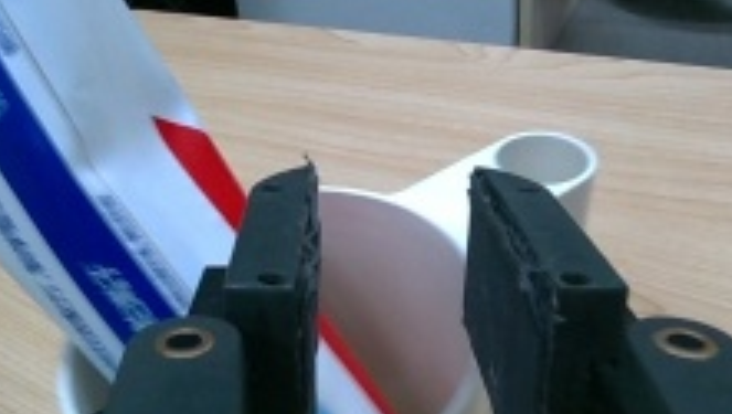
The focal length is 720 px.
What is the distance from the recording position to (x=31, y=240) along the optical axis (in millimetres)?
112

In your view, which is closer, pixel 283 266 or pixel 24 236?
pixel 283 266

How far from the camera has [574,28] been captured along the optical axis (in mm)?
1798

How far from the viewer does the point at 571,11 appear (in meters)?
1.85

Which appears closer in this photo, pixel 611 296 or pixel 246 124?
pixel 611 296

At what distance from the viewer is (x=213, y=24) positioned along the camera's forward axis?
506 millimetres

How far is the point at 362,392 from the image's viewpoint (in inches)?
4.96

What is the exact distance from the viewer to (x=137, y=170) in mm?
119

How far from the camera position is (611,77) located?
386 millimetres

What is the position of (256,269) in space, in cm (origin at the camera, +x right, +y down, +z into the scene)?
(-1.2, 0.7, 7.7)

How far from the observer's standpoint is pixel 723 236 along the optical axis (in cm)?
27.8

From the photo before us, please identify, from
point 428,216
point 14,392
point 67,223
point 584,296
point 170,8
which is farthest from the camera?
point 170,8

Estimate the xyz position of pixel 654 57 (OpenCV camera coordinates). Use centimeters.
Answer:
(64.8, -33.8, 164.1)

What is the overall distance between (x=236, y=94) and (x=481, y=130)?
0.14 metres

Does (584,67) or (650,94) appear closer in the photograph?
(650,94)

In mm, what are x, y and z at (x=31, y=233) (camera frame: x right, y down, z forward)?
(-53, 4, 112)

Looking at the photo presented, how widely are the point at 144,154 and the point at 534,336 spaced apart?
0.07 meters

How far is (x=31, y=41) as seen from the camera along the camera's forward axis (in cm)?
10.5

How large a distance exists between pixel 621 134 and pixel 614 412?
0.954ft

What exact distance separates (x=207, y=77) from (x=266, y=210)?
1.189 feet

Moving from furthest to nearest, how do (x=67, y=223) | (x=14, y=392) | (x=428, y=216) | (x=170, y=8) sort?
(x=170, y=8) > (x=14, y=392) > (x=428, y=216) > (x=67, y=223)
